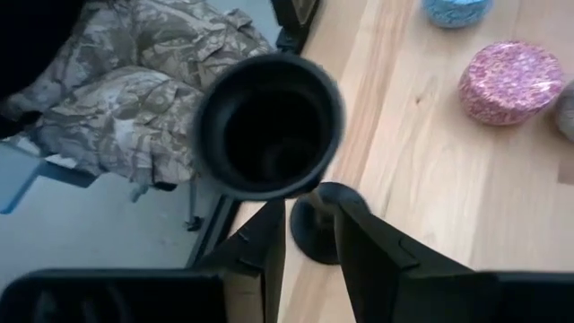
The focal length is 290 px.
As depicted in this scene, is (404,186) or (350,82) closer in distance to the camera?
(404,186)

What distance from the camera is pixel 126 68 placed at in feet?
1.721

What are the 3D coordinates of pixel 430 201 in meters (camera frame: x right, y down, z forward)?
(0.118, 0.034, 0.237)

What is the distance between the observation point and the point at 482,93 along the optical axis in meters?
0.218

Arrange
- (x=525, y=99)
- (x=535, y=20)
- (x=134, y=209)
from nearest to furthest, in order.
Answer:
(x=525, y=99)
(x=535, y=20)
(x=134, y=209)

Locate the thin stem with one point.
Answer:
(313, 199)

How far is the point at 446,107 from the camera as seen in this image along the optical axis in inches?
10.16

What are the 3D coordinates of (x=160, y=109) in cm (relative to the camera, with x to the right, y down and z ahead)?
(-21.5, -8.6, 50.0)

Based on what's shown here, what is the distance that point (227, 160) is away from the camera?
66 mm

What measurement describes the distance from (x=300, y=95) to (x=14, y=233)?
174.0 cm

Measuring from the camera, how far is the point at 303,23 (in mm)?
305

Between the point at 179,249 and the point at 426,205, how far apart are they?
1024mm

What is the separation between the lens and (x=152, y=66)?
53.1cm

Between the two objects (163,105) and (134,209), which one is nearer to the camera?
(163,105)

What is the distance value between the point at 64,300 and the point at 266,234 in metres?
0.045

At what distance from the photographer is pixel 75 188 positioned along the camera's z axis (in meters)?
1.278

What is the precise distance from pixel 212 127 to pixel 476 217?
9.33 inches

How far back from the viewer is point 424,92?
26.7 centimetres
